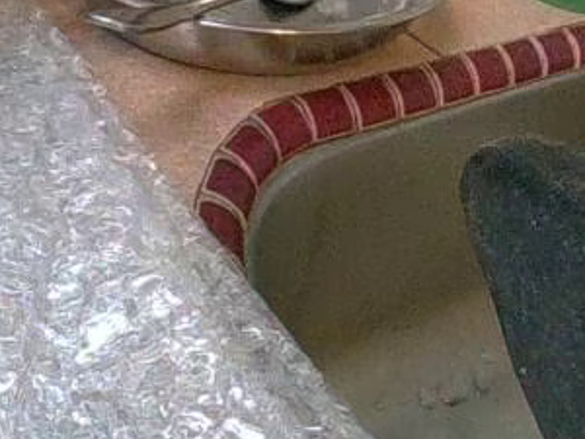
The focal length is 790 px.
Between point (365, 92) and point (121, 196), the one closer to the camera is point (121, 196).
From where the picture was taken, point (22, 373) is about 0.15 meters away.
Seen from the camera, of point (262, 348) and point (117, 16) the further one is point (117, 16).
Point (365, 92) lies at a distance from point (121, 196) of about 0.12 meters.
